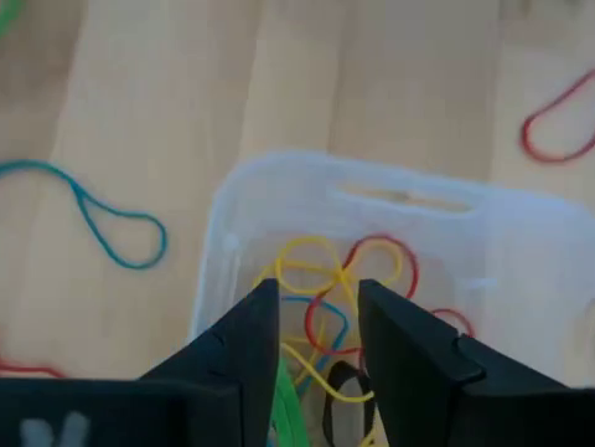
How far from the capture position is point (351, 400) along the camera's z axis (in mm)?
181

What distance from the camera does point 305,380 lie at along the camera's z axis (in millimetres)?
191

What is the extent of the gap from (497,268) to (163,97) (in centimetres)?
20.1

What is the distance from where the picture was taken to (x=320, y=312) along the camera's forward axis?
201 mm

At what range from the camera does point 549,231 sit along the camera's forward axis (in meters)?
0.233

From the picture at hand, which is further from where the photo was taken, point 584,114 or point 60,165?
point 584,114

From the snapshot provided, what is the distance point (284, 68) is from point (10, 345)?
19.6 centimetres

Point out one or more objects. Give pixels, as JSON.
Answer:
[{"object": "green band", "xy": [289, 416]}]

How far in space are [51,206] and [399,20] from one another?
8.53 inches

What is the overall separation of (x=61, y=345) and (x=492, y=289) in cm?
22.1

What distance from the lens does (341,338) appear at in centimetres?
19.9

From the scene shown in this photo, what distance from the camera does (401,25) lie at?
23.7 centimetres

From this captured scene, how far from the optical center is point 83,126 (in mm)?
198

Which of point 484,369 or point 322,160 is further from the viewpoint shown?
point 322,160

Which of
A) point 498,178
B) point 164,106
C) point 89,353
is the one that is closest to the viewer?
point 89,353

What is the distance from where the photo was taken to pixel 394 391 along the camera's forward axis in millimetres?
81

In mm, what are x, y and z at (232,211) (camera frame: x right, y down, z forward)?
(-34, -6, 204)

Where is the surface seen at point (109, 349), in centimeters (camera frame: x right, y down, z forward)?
(-9.0, 6.0, 18.4)
